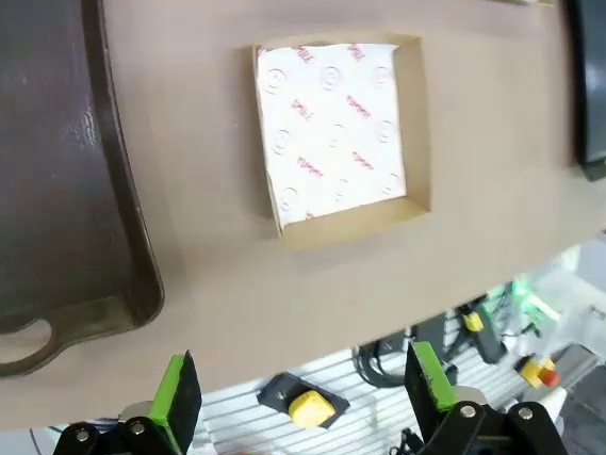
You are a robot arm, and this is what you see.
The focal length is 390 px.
point (425, 124) distance from lens: 282 mm
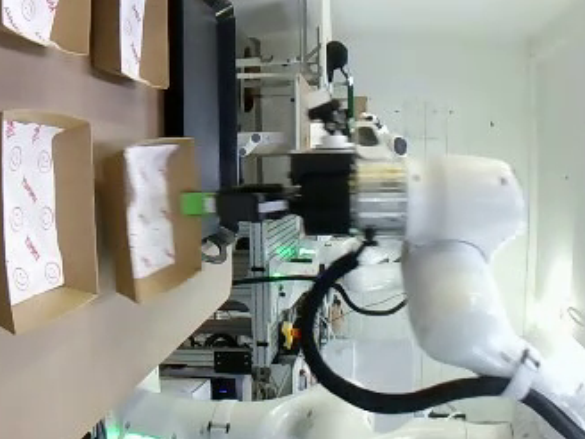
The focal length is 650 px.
point (571, 275) distance from lens: 4338 mm
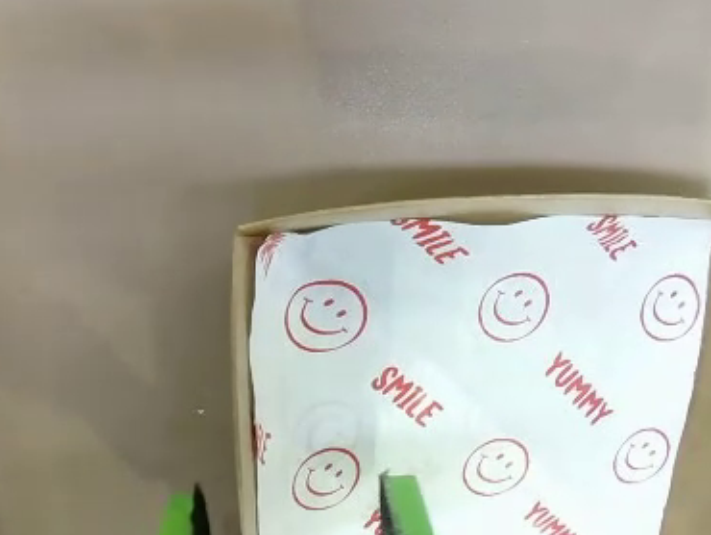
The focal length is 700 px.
point (661, 24) distance from lens: 149 mm
